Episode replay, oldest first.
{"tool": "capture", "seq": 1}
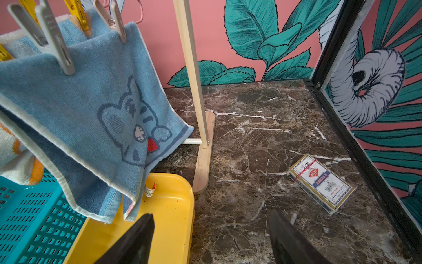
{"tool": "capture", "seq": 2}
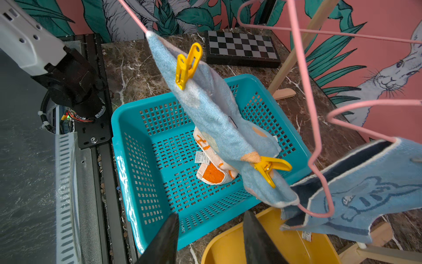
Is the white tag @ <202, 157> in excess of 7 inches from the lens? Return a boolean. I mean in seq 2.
true
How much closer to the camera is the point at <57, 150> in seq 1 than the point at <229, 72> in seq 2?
14.5 inches
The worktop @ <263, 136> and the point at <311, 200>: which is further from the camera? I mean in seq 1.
the worktop @ <263, 136>
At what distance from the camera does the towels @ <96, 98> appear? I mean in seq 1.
approx. 7.6 inches
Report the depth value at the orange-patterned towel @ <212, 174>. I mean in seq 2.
approx. 14.0 inches
